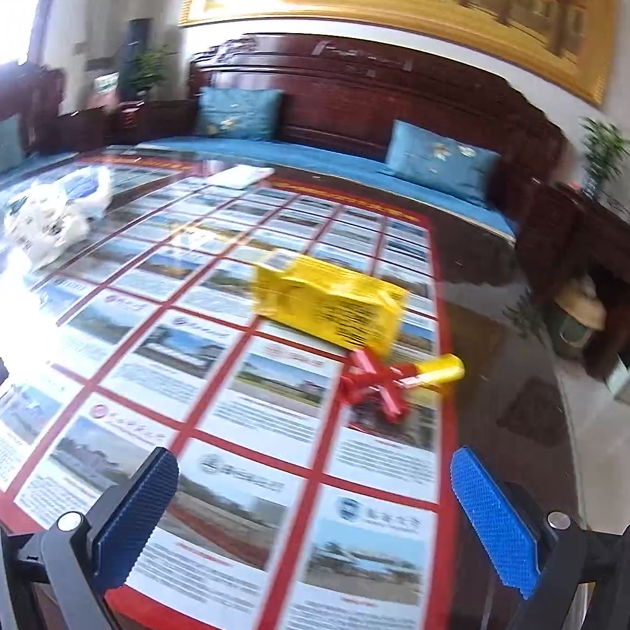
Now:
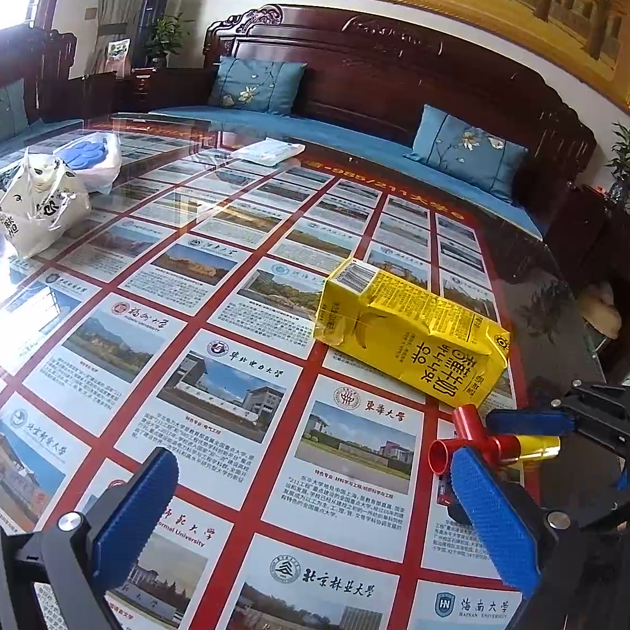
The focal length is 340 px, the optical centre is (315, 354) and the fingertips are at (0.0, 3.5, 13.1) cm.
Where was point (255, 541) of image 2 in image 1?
[191, 443]
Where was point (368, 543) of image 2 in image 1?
[280, 450]
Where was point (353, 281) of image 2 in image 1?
[277, 264]
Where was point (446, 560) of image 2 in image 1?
[349, 471]
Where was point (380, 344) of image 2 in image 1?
[302, 311]
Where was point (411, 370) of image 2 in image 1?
[326, 328]
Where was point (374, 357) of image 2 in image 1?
[299, 321]
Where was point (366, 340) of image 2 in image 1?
[292, 308]
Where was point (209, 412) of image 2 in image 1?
[169, 360]
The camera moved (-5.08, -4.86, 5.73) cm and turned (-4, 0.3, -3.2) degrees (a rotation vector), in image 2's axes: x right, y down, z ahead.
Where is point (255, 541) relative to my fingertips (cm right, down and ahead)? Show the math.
Same point in image 1: (191, 443)
Lens distortion: too large to triangulate
Depth by eye ~ 13.5 cm
Right of the camera ~ -2.7 cm
Down from the camera ~ 8.4 cm
From the fingertips = (right, down, depth) - fingertips = (-2.7, 8.4, 13.5) - (0.0, 3.5, 13.1) = (-2.7, 4.9, 0.4) cm
Is that point where the fingertips would close? no
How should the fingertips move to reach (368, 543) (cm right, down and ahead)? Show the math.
Same point in image 1: (280, 450)
Lens distortion: too large to triangulate
Depth by eye ~ 14.5 cm
Right of the camera ~ 2.6 cm
Down from the camera ~ 9.1 cm
From the fingertips = (right, down, depth) - fingertips = (2.6, 9.1, 14.5) - (0.0, 3.5, 13.1) = (2.6, 5.6, 1.4) cm
Is that point where the fingertips would close? no
